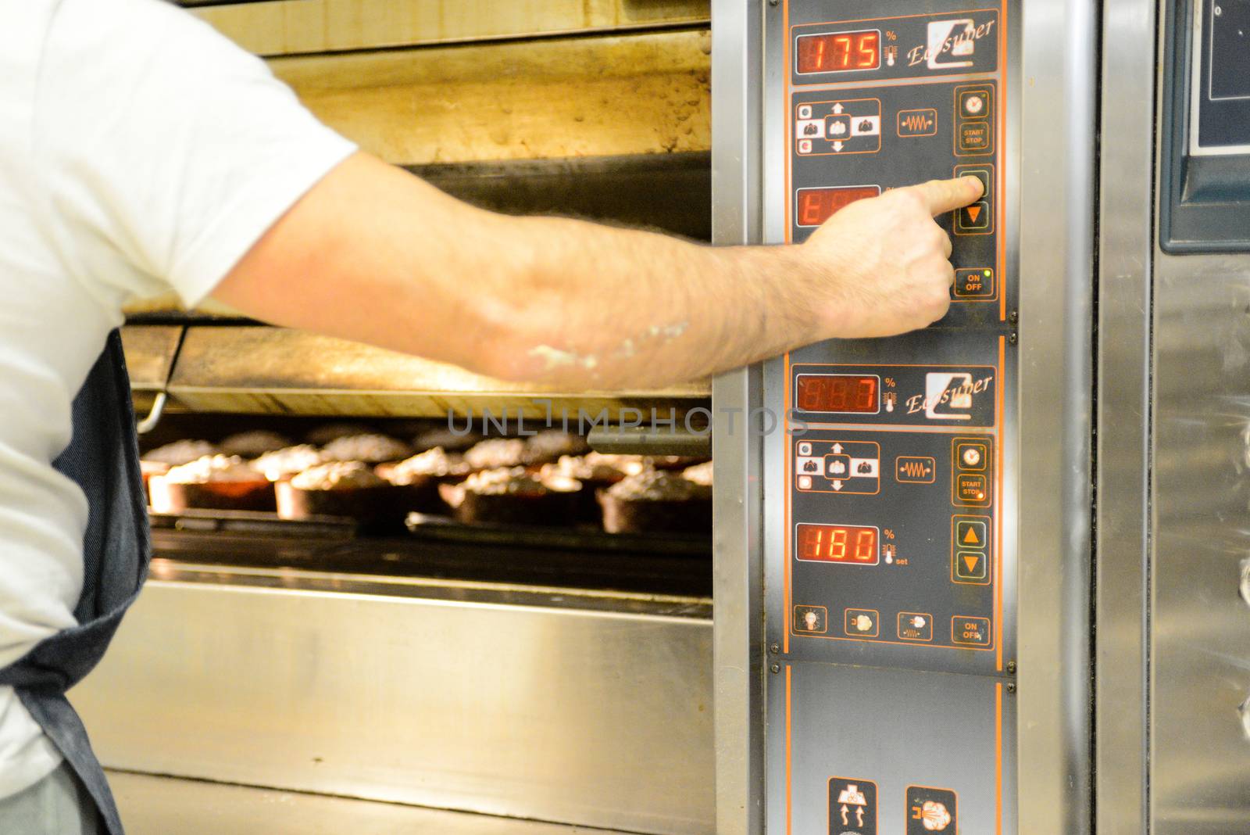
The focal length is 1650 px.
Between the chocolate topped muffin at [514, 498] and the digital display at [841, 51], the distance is 63 cm.
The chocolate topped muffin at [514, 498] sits 149 cm from the camera.
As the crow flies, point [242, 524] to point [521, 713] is 48 cm.
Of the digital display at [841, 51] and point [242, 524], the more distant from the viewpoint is point [242, 524].
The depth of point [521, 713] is 124 cm.
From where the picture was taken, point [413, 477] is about 158 cm away.
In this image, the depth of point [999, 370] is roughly 97 cm.
